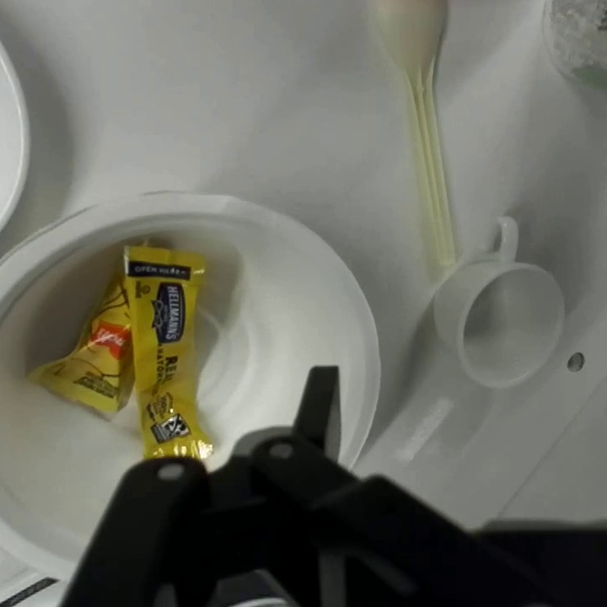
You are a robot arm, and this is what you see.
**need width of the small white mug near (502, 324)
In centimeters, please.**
6 centimeters

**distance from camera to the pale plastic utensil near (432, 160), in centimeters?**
30 centimeters

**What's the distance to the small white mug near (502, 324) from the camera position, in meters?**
0.32 meters

